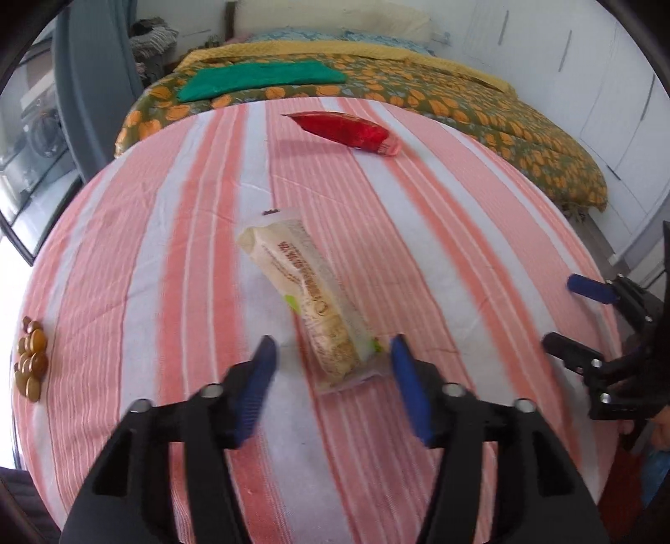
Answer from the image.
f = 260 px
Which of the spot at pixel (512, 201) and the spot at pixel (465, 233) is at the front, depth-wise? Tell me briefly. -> I'd say the spot at pixel (465, 233).
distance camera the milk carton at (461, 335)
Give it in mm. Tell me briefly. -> This photo doesn't show any milk carton.
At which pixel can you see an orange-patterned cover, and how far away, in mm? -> (482, 105), 512mm
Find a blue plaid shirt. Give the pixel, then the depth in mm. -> This image doesn't seem to have a blue plaid shirt in it.
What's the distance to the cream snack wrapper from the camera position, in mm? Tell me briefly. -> 107mm or so.
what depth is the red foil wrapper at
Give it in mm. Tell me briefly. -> Roughly 231mm.
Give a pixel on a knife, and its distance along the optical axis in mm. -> I can't spot any knife.
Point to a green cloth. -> (260, 80)
